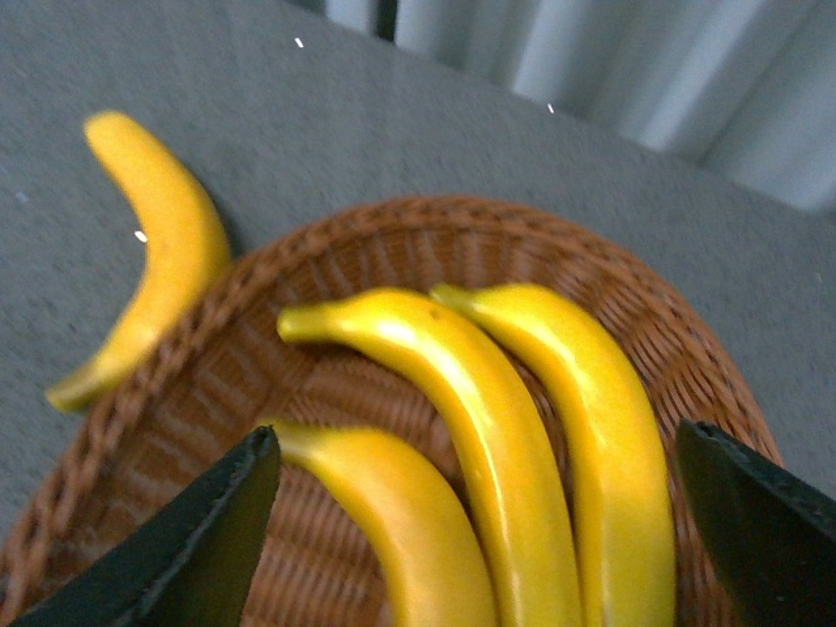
Q1. Which way should the gripper move sideways to bump into the banana at x=187, y=251, right or left, from the camera's view?
A1. left

Q2. Which image direction, left or right, takes a centred tool toward the basket at x=222, y=371?
A2. left

Q3. To put the basket at x=222, y=371 at the image centre by sliding the object itself, should it move left or right?
A3. right

